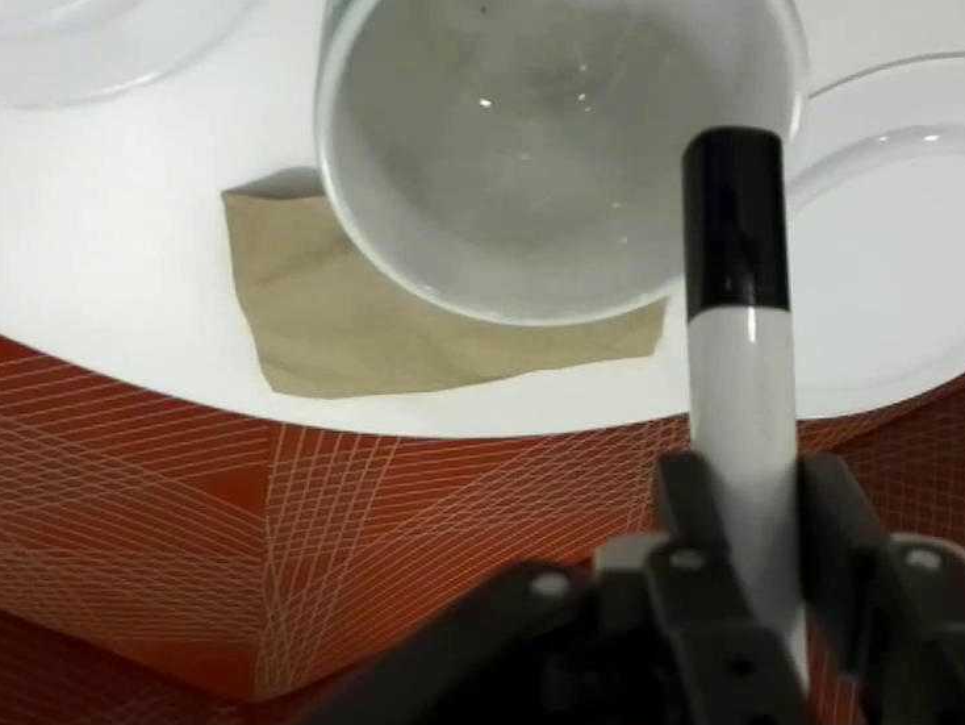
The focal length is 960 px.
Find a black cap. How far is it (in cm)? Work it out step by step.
Position in the image: (730, 163)
Opposite edges: (684, 224), (785, 220)
Apparent size = sqrt((785 - 684)^2 + (224 - 220)^2) = 101 px
Actual size ≈ 1.8 cm
Depth = focal length * actual size / apparent size = 960 * 1.8 / 101 = 17.1 cm
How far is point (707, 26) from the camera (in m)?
0.27
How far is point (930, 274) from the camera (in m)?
0.42
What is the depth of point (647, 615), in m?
0.12
